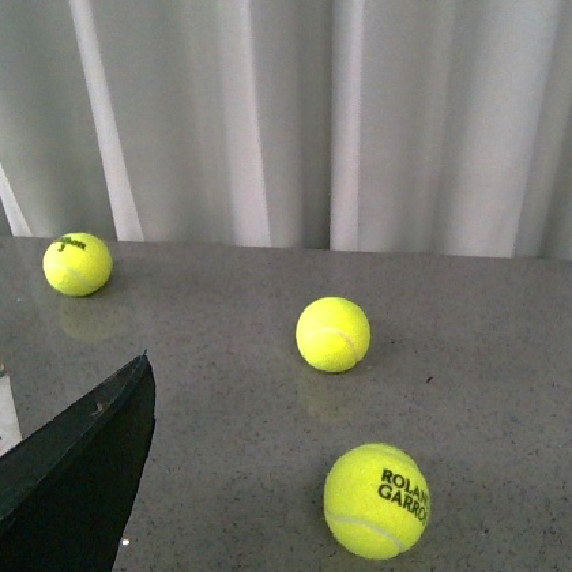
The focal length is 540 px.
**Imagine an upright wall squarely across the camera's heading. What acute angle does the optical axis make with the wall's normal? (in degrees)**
33

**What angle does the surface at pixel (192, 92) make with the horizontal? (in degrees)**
84

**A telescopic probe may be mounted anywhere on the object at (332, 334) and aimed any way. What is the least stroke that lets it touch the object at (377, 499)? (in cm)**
13

